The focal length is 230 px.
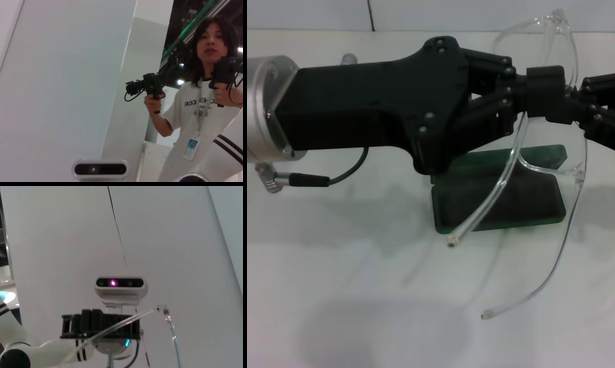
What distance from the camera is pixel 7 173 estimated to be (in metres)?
0.721

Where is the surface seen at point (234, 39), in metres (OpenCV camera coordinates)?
(0.486, -0.221, 0.980)

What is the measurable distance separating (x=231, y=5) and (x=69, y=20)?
14.803 ft

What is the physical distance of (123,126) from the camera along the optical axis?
6.077ft

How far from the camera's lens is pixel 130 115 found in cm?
187.8

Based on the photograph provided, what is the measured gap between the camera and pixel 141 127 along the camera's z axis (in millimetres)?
1867

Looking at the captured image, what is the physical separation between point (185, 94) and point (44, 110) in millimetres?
644

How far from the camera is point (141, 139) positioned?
6.052ft

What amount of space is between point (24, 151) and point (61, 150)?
0.112 meters

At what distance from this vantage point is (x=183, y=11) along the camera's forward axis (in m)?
5.584

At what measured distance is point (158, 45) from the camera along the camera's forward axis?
6.850 feet

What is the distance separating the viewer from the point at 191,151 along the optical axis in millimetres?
921

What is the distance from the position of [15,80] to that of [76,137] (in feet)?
0.904

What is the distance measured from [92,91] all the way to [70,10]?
30.4cm

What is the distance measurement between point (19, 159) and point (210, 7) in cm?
411.8

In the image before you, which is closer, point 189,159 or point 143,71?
point 189,159

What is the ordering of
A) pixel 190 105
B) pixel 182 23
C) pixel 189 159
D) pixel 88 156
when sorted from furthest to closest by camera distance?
1. pixel 182 23
2. pixel 190 105
3. pixel 189 159
4. pixel 88 156

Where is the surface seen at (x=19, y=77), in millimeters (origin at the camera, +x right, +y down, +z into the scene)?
(-327, -47, 772)

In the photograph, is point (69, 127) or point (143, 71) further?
point (143, 71)

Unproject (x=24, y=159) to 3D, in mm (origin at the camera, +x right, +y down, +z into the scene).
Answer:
(-296, 212, 733)

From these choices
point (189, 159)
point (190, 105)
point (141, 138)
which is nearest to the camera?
point (189, 159)

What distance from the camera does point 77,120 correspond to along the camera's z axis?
0.772 meters

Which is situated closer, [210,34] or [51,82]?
[51,82]
